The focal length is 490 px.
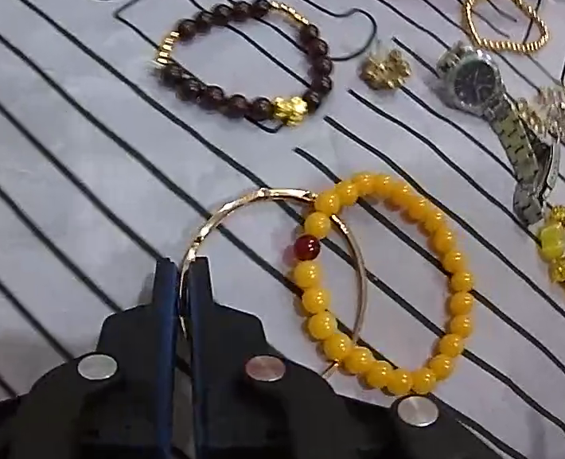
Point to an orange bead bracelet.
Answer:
(457, 266)

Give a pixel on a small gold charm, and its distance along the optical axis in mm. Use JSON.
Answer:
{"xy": [386, 68], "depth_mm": 177}

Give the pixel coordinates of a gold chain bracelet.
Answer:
(503, 19)

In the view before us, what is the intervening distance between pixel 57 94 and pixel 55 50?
0.020 m

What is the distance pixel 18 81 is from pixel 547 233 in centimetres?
19.8

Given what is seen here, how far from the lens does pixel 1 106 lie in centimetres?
13.7

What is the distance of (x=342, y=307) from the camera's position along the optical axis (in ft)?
0.466

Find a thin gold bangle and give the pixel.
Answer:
(243, 202)

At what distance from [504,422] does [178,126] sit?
14.4cm

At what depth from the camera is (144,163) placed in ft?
0.469

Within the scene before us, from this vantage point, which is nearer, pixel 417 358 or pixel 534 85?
pixel 417 358

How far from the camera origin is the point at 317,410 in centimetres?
7.5

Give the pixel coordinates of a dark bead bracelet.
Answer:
[245, 65]

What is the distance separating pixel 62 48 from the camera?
0.151 metres

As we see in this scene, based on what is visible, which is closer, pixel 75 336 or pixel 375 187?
pixel 75 336

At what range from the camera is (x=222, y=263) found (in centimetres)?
13.8

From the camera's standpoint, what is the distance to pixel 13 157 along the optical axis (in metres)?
0.132

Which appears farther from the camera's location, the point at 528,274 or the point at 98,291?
the point at 528,274

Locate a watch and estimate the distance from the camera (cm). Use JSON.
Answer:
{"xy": [473, 83], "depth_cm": 17.9}

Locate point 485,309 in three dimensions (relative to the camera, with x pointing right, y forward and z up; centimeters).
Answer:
(6.8, 15.3, -2.8)

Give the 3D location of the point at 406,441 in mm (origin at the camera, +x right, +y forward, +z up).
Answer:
(20, 70, -33)

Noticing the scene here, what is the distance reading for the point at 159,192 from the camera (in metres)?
0.141

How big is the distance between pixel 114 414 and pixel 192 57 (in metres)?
0.129
